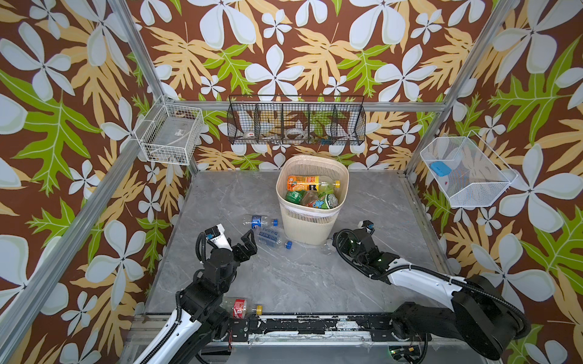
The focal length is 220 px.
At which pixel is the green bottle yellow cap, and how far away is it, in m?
(294, 196), 0.892 m
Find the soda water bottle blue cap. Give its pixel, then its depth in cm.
(269, 237), 92.0 cm
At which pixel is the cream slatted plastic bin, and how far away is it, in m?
(307, 230), 0.937 m
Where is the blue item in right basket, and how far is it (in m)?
(442, 169), 0.875 m
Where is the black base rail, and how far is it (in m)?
(391, 326), 0.740 m
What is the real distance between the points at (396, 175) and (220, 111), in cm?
95.9
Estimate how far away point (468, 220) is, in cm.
83.2
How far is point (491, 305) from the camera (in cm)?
45.9
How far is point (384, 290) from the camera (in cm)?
84.2
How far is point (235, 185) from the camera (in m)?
1.169
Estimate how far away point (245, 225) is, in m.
0.965
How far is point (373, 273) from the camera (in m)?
0.633
